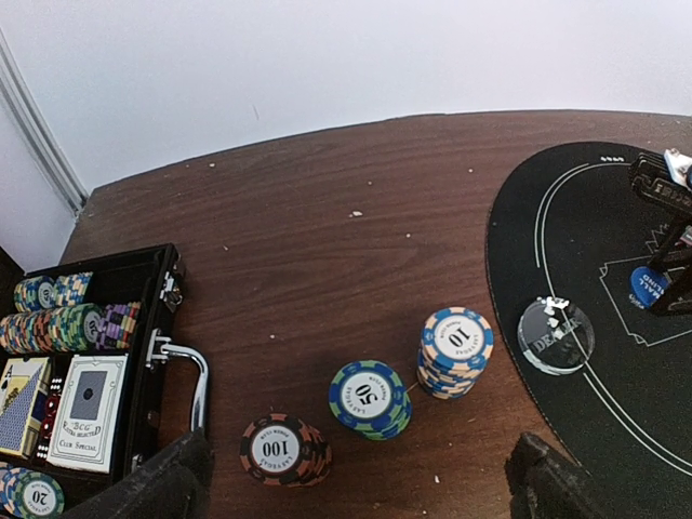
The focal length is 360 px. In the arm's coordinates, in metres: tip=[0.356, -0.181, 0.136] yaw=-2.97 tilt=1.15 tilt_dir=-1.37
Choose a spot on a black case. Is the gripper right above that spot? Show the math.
Black case: pixel (121, 278)
Going straight down, the gripper lands at: (371, 499)
Offset right in the image: about -0.228 m
Offset up in the image: about 0.162 m
Image right, in the arm's axes = (cos(yaw), sin(yaw)) = (cos(-2.97), sin(-2.97)) = (-0.985, -0.171)
Image up, in the arm's axes = (-sin(yaw), cos(yaw)) = (0.171, -0.985)
Move = offset right * image right + offset up * image up = -0.228 * (-0.985, -0.171) + 0.162 * (0.171, -0.985) = (0.252, -0.121) m
Goal = tip + move = (0.356, -0.181) + (0.252, -0.121) = (0.608, -0.302) m
Length of the move = sqrt(0.252^2 + (-0.121)^2) = 0.280 m
Lined up (within 0.02 m)? 0.280 >= 0.02, so no
